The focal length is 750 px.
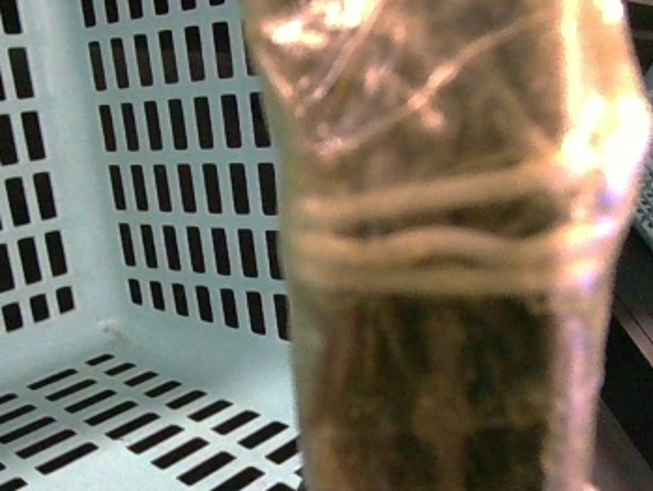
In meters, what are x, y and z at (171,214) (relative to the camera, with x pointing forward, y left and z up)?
(0.330, 0.068, 0.013)

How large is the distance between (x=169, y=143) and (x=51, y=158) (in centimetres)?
6.0

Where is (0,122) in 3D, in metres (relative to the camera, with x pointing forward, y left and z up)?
(0.311, 0.135, 0.050)

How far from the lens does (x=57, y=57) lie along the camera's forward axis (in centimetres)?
32.1

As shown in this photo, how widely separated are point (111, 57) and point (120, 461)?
0.536 feet

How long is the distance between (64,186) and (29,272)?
0.041 m

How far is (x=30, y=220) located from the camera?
32.3 cm

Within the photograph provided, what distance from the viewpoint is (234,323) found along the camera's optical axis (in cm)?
33.2

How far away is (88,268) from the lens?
1.140ft

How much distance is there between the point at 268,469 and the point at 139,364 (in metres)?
0.095

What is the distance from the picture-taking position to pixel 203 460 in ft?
0.894

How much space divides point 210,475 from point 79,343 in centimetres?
11.6

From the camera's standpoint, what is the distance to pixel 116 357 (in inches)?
13.45

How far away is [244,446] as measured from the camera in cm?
27.9

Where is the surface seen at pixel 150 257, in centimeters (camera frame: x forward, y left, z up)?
(34.9, 8.2, -0.6)

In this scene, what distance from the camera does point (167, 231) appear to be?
1.107 feet

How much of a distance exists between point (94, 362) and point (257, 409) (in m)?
0.088

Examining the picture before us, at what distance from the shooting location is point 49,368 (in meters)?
0.336
